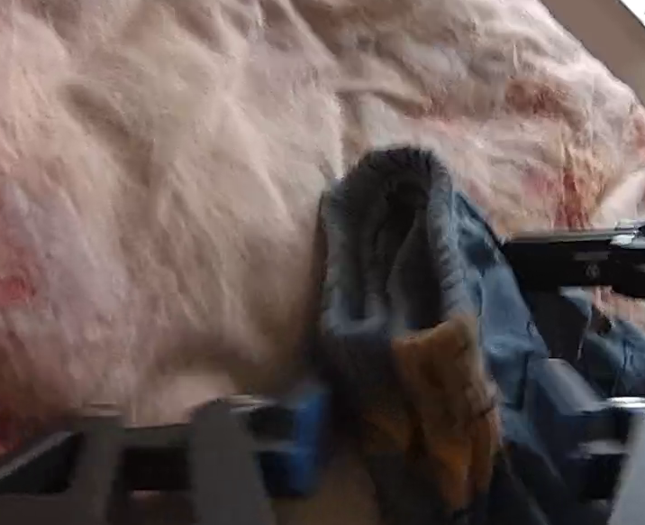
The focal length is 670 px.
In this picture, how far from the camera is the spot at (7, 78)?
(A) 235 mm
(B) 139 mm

(B)

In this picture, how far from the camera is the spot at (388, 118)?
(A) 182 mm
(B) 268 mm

(B)

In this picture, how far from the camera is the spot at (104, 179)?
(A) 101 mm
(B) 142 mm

(B)

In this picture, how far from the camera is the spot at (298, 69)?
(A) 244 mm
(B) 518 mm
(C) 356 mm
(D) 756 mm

(A)

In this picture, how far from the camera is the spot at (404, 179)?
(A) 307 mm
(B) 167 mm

(B)

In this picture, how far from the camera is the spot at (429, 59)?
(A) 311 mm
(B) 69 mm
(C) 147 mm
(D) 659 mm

(A)

